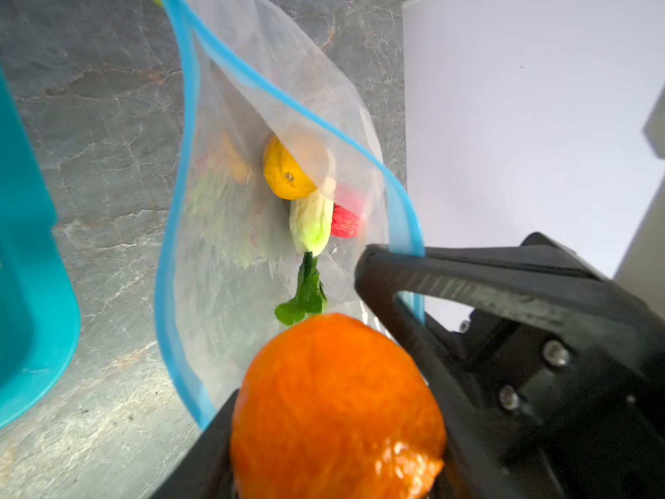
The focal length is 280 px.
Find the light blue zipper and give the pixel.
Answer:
[186, 129]

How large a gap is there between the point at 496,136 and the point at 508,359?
0.540 metres

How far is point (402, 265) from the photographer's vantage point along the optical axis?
0.308 ft

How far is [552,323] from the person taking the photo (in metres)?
0.082

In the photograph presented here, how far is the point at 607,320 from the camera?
76 mm

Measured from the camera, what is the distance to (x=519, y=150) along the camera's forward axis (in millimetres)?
507

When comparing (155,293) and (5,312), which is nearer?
(5,312)

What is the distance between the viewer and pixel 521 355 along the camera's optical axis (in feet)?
0.314

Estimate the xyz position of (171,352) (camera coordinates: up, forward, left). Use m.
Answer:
(-0.084, 0.244, 0.140)

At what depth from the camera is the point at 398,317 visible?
0.101 metres

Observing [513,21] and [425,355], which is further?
[513,21]

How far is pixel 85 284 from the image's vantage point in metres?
0.197

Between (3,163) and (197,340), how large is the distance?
0.198m

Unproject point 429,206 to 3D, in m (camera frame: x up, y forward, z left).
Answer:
(0.091, 0.624, -0.215)

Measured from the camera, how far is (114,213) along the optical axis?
0.676 feet

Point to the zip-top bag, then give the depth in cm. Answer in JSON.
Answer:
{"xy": [224, 267], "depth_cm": 27.8}

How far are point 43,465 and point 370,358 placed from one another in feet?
0.850

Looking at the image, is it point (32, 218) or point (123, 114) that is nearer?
point (32, 218)

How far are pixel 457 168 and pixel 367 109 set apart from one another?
0.786ft
